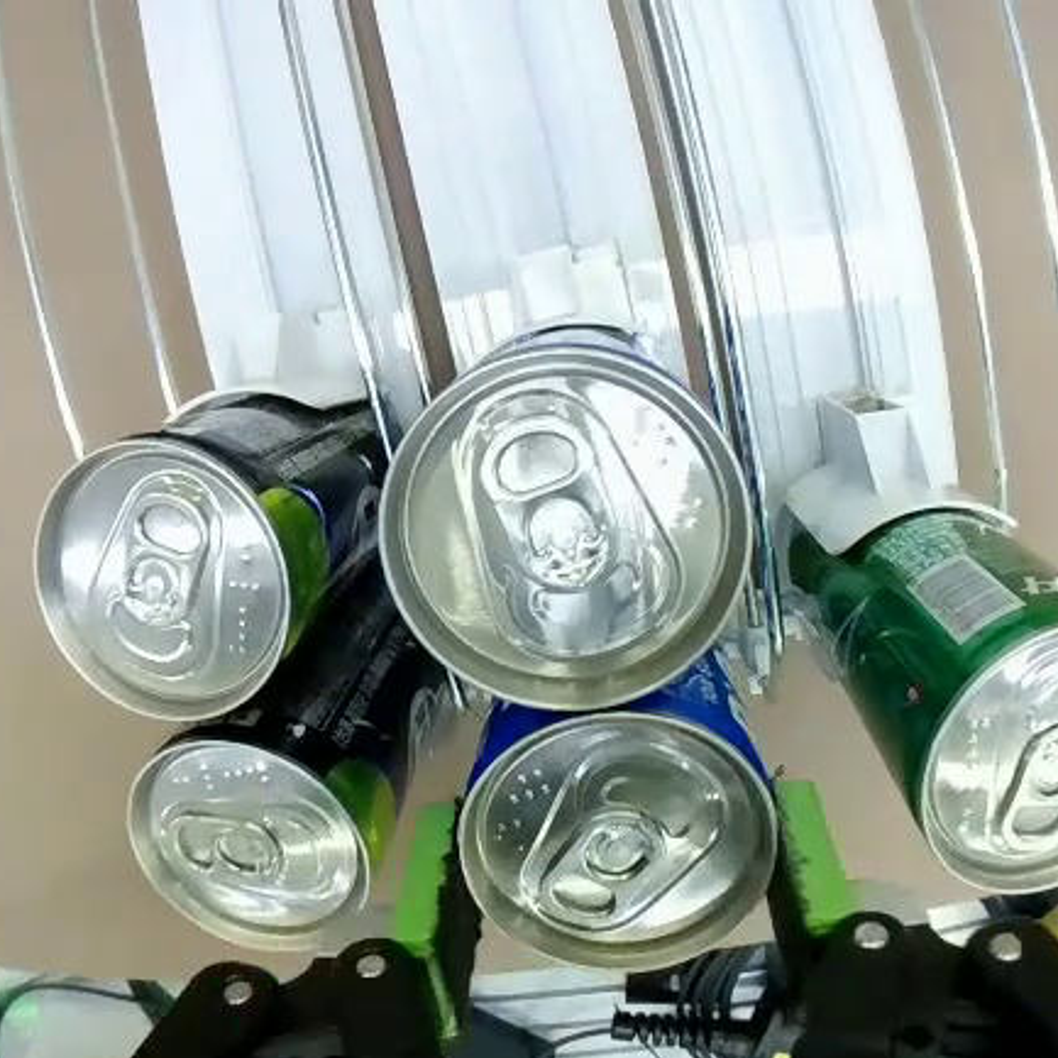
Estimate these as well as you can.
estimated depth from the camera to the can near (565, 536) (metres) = 0.120
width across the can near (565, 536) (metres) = 0.051
